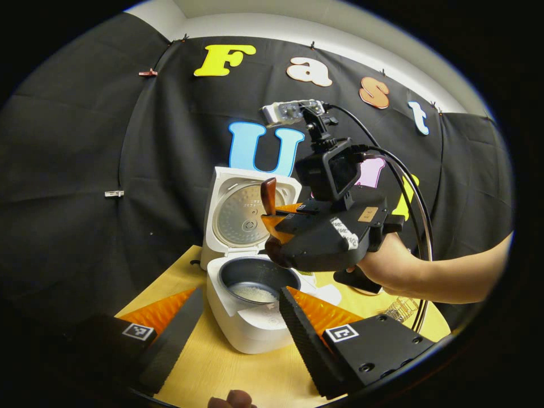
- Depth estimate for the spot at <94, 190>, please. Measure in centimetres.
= 49.1
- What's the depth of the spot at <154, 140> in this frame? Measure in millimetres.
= 666
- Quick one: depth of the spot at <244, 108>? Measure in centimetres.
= 69.7
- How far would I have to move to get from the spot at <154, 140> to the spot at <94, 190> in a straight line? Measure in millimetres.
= 383
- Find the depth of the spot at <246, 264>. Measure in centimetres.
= 49.4
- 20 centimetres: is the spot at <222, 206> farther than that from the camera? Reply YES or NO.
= YES
